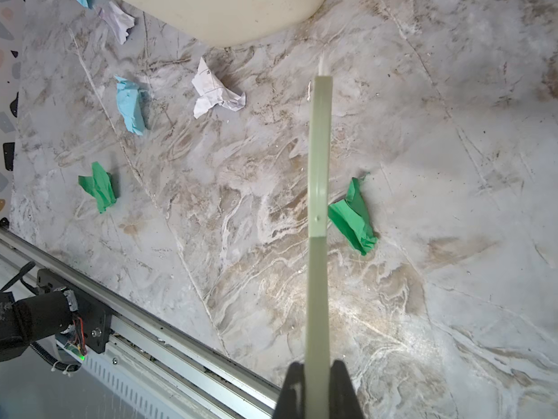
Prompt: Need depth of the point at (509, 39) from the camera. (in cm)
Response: 22.1 centimeters

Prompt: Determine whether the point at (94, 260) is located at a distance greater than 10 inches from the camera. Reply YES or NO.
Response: YES

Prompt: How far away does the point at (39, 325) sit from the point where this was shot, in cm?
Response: 49.4 centimeters

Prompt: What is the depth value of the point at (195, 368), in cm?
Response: 42.0 centimeters

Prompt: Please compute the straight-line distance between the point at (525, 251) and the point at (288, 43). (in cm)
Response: 29.4 centimeters

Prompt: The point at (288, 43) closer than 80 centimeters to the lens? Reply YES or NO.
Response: YES

